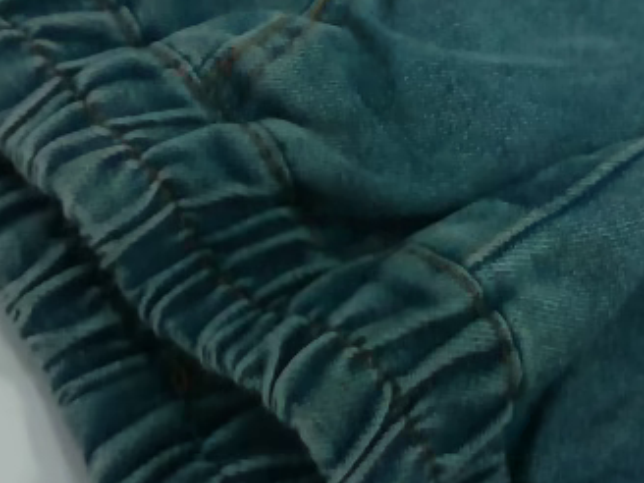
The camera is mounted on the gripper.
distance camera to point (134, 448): 21.4 centimetres
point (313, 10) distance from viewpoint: 26.9 centimetres
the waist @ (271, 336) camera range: 22.0 centimetres
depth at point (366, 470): 21.2 centimetres
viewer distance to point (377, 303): 22.7 centimetres
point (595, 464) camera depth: 23.9 centimetres
